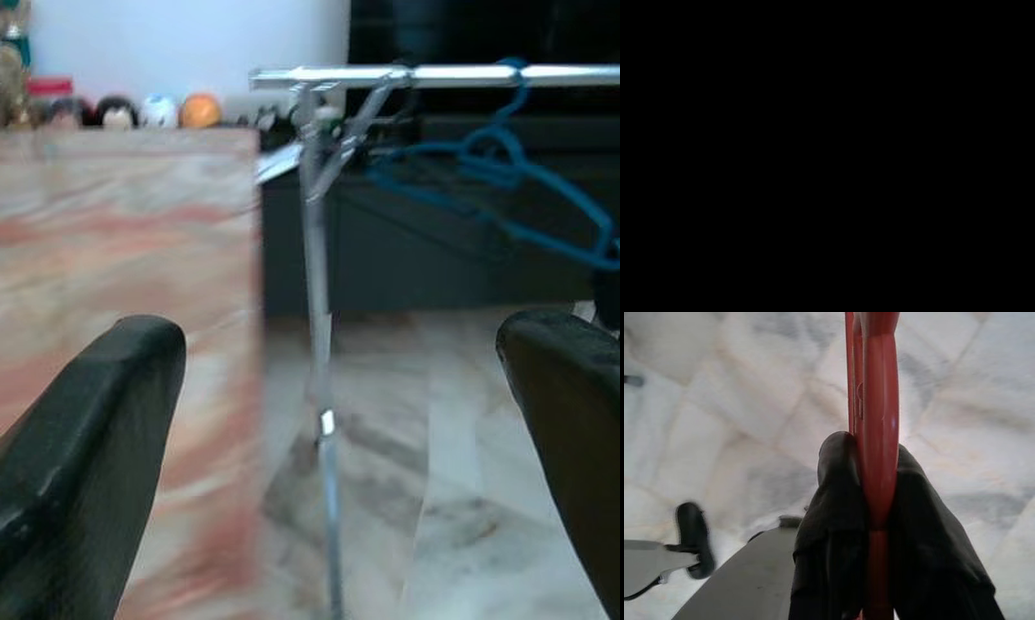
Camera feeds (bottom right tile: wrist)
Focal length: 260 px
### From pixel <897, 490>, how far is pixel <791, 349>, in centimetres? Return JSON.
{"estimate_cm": 63.1}

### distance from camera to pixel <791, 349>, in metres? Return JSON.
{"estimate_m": 0.620}

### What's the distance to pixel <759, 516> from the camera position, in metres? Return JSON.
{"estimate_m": 0.627}

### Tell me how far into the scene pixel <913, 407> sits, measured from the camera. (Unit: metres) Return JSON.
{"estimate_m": 0.612}

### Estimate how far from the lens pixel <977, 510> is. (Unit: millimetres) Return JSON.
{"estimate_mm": 619}

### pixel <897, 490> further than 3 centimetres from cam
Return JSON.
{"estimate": true}

